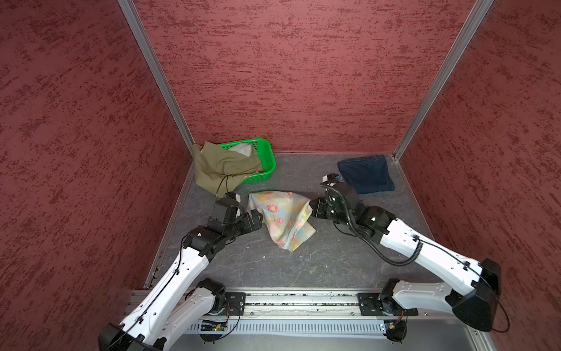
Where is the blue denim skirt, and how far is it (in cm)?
(362, 174), 112.5 cm
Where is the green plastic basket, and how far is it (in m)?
(265, 151), 1.186 m
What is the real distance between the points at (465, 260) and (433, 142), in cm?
72.2
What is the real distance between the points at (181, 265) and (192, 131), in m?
0.853
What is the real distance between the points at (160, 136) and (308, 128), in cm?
70.4
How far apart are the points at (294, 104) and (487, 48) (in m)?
0.719
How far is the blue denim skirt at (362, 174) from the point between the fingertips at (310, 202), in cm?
49.8
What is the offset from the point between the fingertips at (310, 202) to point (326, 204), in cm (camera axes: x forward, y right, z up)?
-10.2, 3.8, 0.8
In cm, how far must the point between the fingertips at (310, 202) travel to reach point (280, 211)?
18.9
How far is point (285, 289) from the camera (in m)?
0.804
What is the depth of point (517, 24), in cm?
63.1
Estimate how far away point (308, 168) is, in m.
1.179
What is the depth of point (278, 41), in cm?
80.7
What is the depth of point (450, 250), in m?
0.451
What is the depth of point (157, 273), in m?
0.838
